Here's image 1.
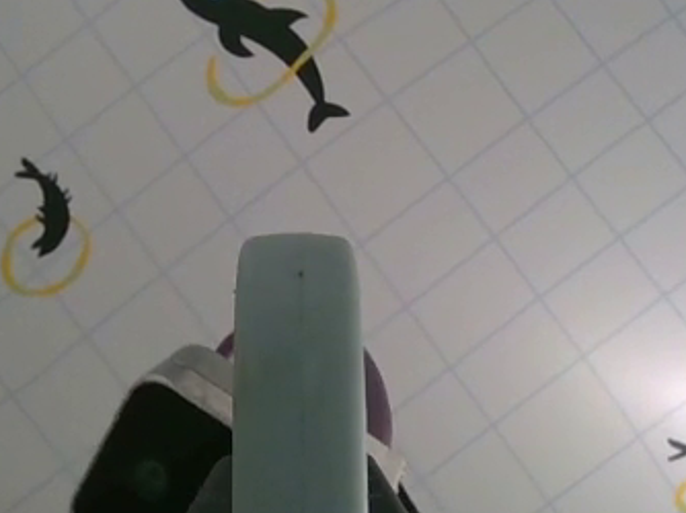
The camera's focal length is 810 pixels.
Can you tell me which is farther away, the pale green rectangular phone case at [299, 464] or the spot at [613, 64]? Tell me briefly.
The spot at [613, 64] is further.
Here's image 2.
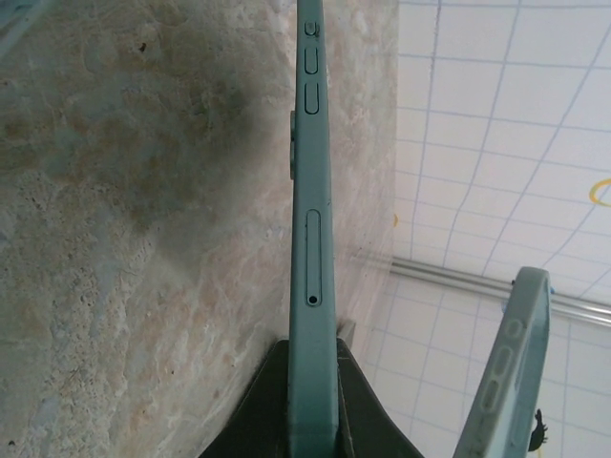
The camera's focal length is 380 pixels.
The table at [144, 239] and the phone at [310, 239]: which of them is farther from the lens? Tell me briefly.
I'd go with the table.
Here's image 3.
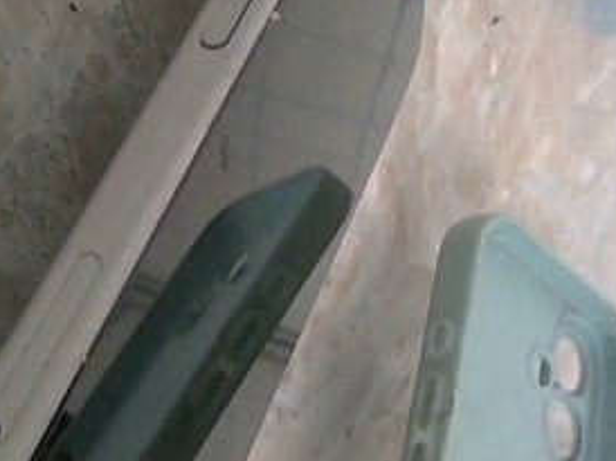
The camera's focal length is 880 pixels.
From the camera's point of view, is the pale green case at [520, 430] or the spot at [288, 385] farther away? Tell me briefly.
The pale green case at [520, 430] is further away.
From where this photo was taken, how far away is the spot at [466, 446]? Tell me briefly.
Maybe 19 cm.
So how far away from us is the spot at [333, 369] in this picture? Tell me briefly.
20 cm from the camera.
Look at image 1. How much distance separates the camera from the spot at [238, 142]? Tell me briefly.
Looks like 69 cm.
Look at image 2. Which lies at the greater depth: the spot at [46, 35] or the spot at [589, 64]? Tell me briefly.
The spot at [589, 64], it's more distant.
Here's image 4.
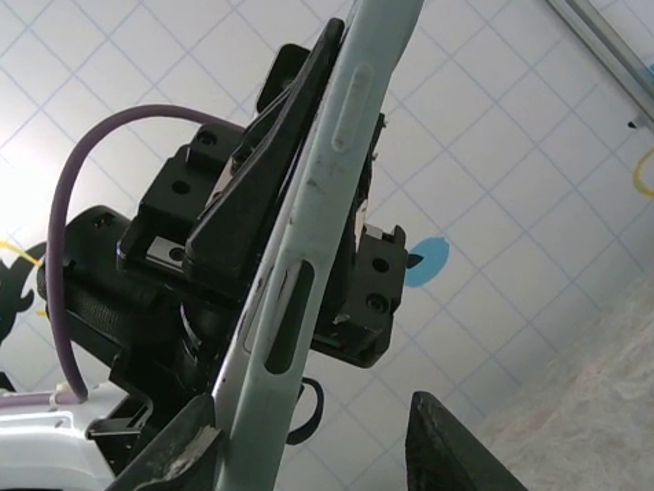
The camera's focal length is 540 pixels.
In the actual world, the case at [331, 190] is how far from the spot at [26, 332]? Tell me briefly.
The distance is about 76 cm.
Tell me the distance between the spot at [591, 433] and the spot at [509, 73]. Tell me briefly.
Estimated: 46 cm.
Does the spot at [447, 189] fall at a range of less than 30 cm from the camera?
No
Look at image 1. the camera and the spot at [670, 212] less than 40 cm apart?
No
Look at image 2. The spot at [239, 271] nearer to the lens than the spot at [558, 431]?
Yes
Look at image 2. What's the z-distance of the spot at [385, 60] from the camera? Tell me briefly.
I'd say 37 cm.
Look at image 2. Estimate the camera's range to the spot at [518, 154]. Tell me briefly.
50 cm from the camera.
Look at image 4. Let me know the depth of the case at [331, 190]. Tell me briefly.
Approximately 10 cm.
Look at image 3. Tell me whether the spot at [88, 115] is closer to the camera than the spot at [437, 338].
Yes
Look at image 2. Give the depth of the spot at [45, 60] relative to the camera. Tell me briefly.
It's roughly 8 cm from the lens.
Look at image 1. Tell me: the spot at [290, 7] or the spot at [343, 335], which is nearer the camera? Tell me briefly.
Pretty sure it's the spot at [343, 335].
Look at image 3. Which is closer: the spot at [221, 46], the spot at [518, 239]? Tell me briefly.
That's the spot at [221, 46].
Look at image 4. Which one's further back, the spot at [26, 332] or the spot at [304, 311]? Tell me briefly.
The spot at [26, 332] is the farther one.
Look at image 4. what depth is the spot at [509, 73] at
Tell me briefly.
Looks like 74 cm.
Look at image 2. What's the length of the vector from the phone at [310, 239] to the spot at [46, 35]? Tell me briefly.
7 cm or so.
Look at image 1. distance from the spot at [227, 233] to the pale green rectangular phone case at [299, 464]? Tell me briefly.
That's roughly 63 cm.
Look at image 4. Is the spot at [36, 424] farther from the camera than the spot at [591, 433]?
No
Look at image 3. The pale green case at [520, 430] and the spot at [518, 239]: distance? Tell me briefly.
The distance is about 4 cm.
